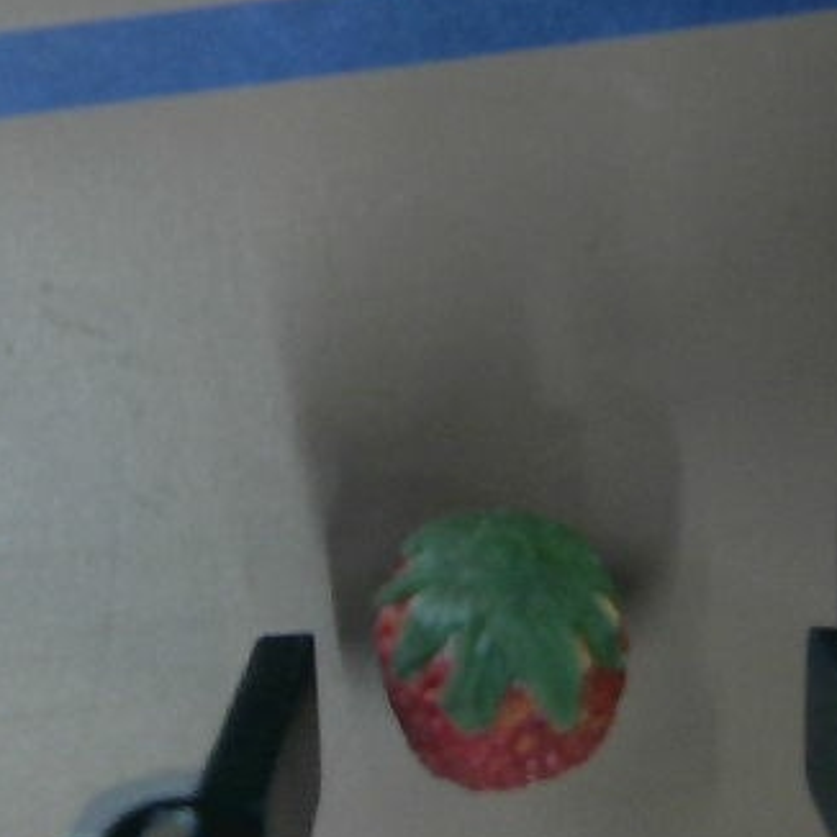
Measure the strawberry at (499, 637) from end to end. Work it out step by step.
True size: about 3.1 cm
Edges: (469, 515), (535, 779)
Size in pixels = sqrt((535 - 469)^2 + (779 - 515)^2) = 272 px
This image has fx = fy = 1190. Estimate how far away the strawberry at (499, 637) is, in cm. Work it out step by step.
Distance from the camera = focal length * true size / size in pixels = 1190 * 3.1 / 272 = 13.6 cm
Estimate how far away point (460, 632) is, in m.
0.134
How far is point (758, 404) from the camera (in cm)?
15.9
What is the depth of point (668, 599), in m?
0.164
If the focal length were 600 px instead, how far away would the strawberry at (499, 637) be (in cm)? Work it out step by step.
Distance from the camera = focal length * true size / size in pixels = 600 * 3.1 / 272 = 6.8 cm
